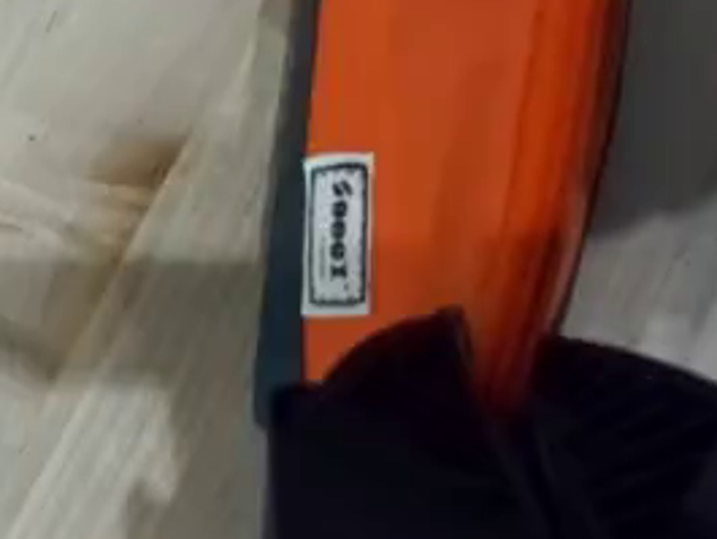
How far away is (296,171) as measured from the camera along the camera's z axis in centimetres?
25.6

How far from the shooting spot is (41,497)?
0.818ft

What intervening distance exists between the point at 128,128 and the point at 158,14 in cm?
3.3

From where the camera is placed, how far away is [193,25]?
0.891 ft

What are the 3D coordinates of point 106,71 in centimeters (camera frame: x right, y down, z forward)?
(-6.9, -5.4, 26.5)

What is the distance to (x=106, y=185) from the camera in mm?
262

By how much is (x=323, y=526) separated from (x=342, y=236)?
0.339 feet

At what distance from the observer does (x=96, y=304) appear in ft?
0.845

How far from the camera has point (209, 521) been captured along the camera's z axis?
0.851 feet

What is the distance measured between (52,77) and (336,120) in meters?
0.088

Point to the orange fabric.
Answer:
(461, 66)

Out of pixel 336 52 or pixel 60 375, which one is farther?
pixel 60 375

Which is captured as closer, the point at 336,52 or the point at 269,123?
the point at 336,52

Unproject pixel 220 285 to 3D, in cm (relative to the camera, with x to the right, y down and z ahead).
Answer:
(-3.8, 0.4, 26.6)

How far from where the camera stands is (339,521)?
0.403 feet

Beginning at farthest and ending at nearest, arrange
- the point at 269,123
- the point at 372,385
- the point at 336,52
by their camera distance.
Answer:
the point at 269,123 → the point at 336,52 → the point at 372,385

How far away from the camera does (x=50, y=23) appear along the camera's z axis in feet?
0.861
